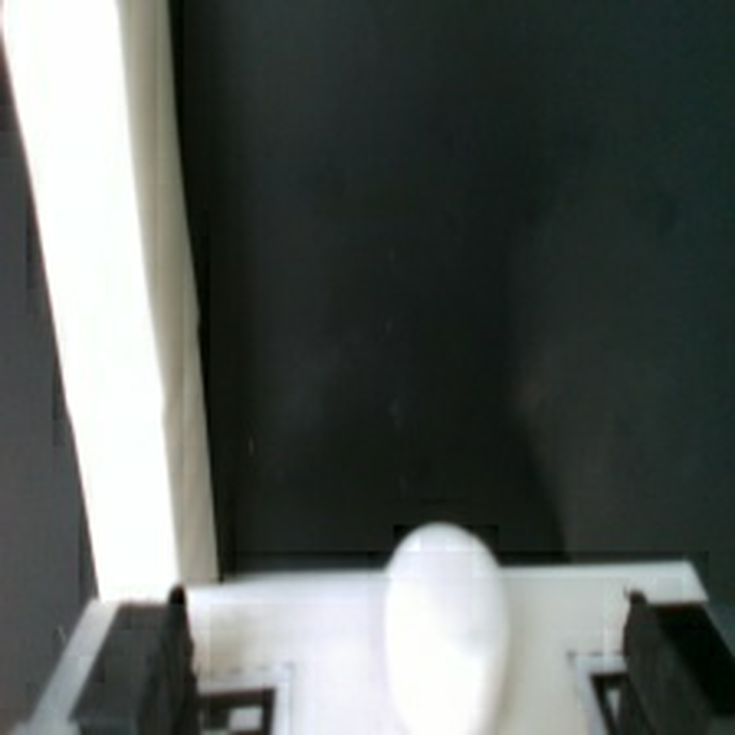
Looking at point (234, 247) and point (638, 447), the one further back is point (638, 447).
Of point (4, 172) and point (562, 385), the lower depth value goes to point (4, 172).
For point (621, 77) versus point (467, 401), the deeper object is point (467, 401).
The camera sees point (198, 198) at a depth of 13.6 centimetres.
